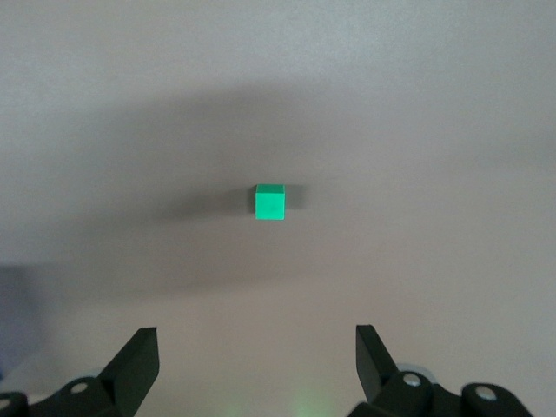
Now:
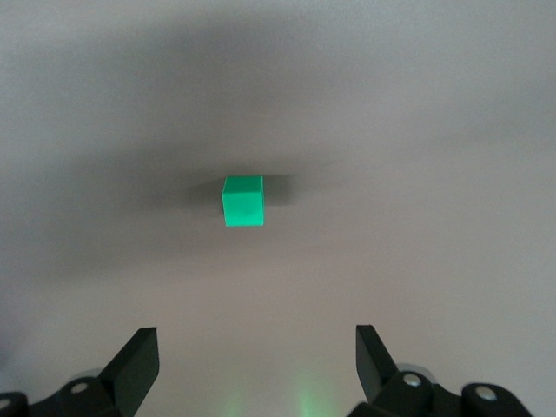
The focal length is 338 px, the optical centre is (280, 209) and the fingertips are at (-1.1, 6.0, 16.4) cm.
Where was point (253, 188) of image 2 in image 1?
[278, 191]
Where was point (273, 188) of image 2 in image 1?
[291, 196]
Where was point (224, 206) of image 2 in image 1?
[256, 202]
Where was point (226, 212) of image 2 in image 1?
[257, 207]
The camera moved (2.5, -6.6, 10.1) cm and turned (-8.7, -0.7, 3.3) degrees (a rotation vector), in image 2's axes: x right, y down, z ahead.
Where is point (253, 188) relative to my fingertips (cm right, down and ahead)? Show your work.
In image 1: (278, 191)
Lens distortion: small
With the camera's turn undone = (278, 191) rotated by (8.7, 0.7, -3.3) degrees = (280, 139)
Disparity in y = 139 - 188 = -49 px
Pixels from centre = 139 - 209 = -70 px
Depth = (focal length * move down - pixels from centre * move ahead) / disparity = (338 * (-6.6) - (-70) * 10.1) / (-49) = (-2230.8 - (-707)) / (-49) = -1523.8 / (-49) = 31.1 cm
Right of the camera = (x - centre x) * depth / focal length = (253 - 280) * 31.1 / 338 = -2.5 cm
Down from the camera = (y - centre y) * depth / focal length = (188 - 209) * 31.1 / 338 = -1.9 cm
Offset = (right, down, depth) - fingertips = (-2.5, -1.9, 31.1) - (-1.1, 6.0, 16.4) = (-1.4, -7.9, 14.7) cm
Between the fingers? no
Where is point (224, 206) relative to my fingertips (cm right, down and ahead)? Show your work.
In image 1: (256, 202)
Lens distortion: small
With the camera's turn undone = (256, 202) rotated by (8.7, 0.7, -3.3) degrees = (258, 151)
Disparity in y = 151 - 206 = -55 px
Pixels from centre = 151 - 209 = -58 px
Depth = (focal length * move down - pixels from centre * move ahead) / disparity = (338 * (-6.6) - (-58) * 10.1) / (-55) = (-2230.8 - (-585.8)) / (-55) = -1645 / (-55) = 29.9 cm
Right of the camera = (x - centre x) * depth / focal length = (224 - 280) * 29.9 / 338 = -5.0 cm
Down from the camera = (y - centre y) * depth / focal length = (206 - 209) * 29.9 / 338 = -0.3 cm
Offset = (right, down, depth) - fingertips = (-5.0, -0.3, 29.9) - (-1.1, 6.0, 16.4) = (-3.9, -6.3, 13.5) cm
Between the fingers? no
